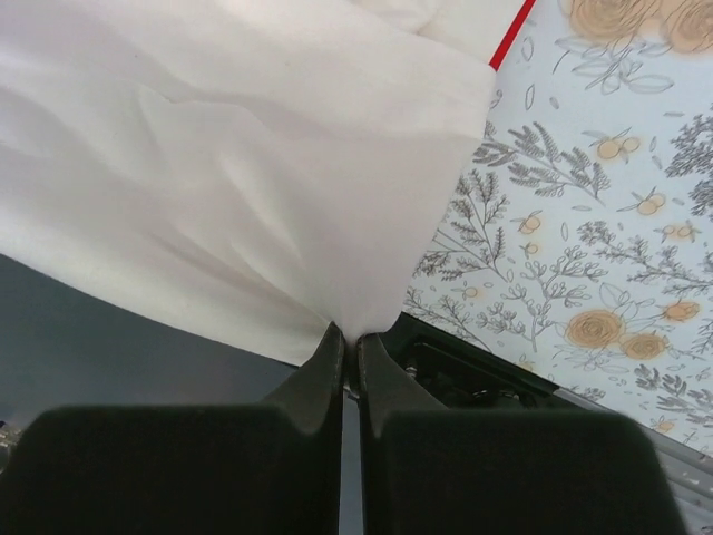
Tell me the distance from the camera to pixel column 664, row 340. 0.320 meters
Need to know the nearer one: pixel column 630, row 200 or pixel column 71, row 508. pixel column 71, row 508
How much farther into the scene does pixel column 541, row 385 lie than pixel column 636, row 192? 0.115 meters
What is the depth value of pixel column 502, row 260? 0.304 meters
how far is it pixel column 664, row 340 to pixel column 630, row 200 0.127 meters
Now find how far pixel column 541, row 385 is from pixel column 636, row 192. 0.185 meters
Depth reading at pixel column 695, row 215? 0.260 meters
